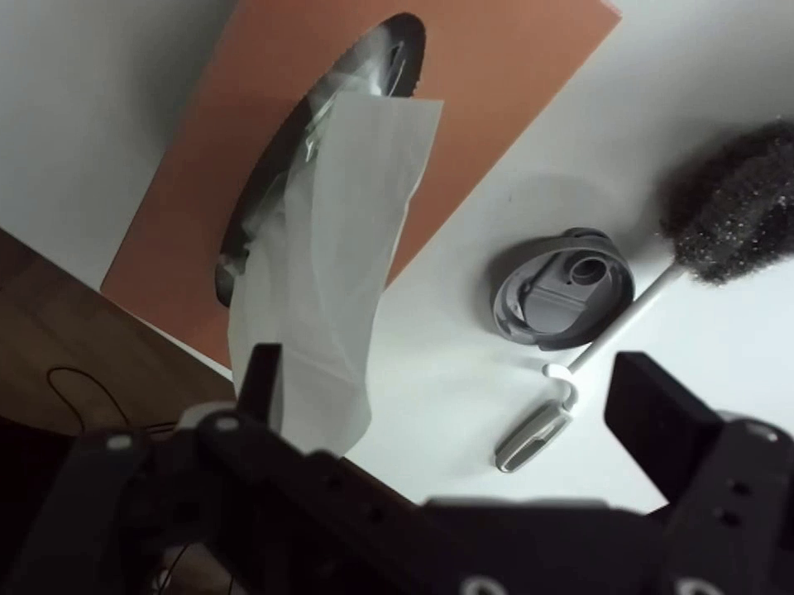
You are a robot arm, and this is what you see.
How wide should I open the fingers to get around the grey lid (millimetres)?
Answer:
92
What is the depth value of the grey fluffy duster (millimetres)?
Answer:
295
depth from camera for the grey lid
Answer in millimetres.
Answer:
384
